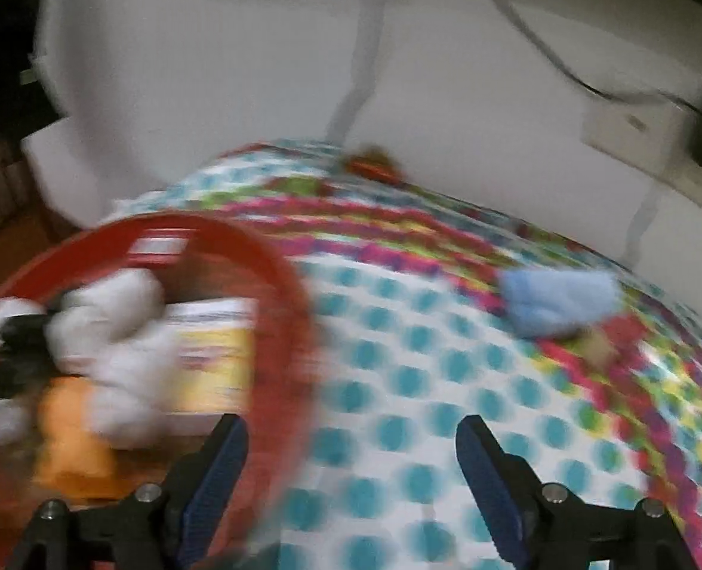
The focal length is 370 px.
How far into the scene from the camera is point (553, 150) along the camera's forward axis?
321 millimetres

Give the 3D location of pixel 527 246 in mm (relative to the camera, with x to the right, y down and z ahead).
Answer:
(183, -43, 349)

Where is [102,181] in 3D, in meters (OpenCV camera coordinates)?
(-0.778, -0.347, 0.933)

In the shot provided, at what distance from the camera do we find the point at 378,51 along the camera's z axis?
357 mm

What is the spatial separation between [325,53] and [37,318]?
411 mm

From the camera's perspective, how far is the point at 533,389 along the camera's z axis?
0.740 ft

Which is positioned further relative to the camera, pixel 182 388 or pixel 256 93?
pixel 256 93

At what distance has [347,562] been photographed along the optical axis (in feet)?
0.47

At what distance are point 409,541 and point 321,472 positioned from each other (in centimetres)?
6.2

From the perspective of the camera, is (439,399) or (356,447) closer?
(356,447)

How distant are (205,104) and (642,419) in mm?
708

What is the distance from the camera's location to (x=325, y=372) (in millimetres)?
233

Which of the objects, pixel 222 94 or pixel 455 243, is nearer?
pixel 455 243

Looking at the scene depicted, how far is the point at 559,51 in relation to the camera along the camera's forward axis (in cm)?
25.7

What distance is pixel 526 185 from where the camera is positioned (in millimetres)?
362

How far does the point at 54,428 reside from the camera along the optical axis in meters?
0.14

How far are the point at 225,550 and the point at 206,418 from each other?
0.253 feet
